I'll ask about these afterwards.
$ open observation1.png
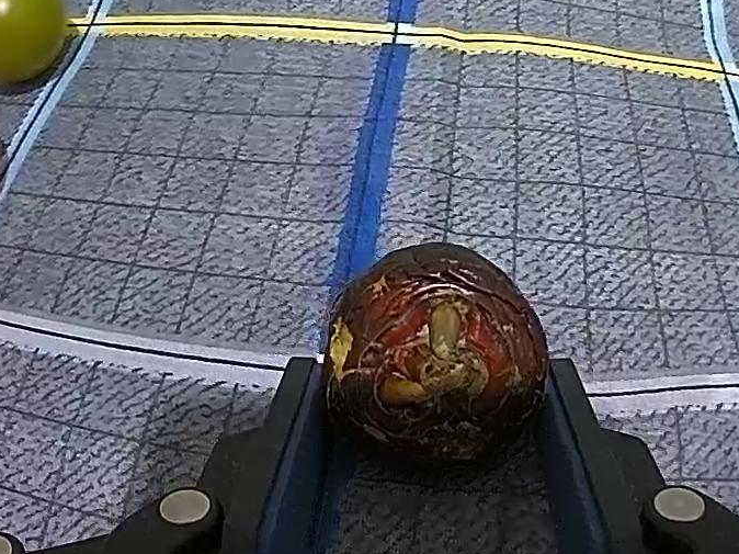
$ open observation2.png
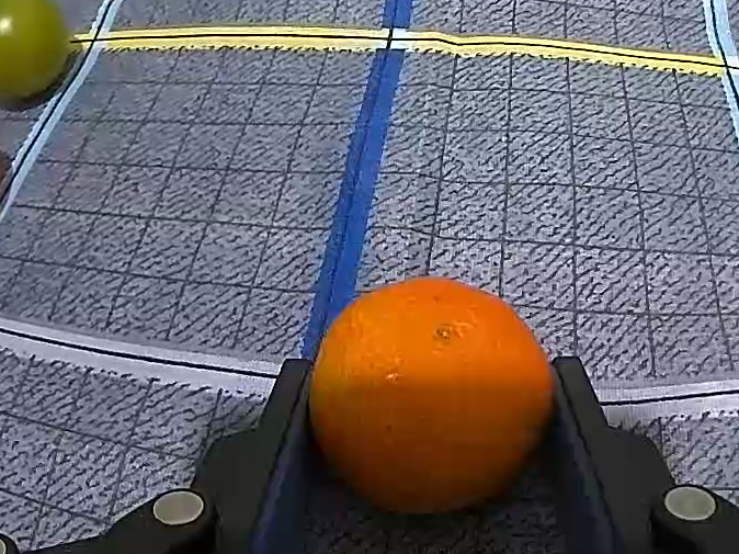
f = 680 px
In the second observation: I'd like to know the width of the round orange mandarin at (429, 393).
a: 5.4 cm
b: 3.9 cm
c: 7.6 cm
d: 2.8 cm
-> b
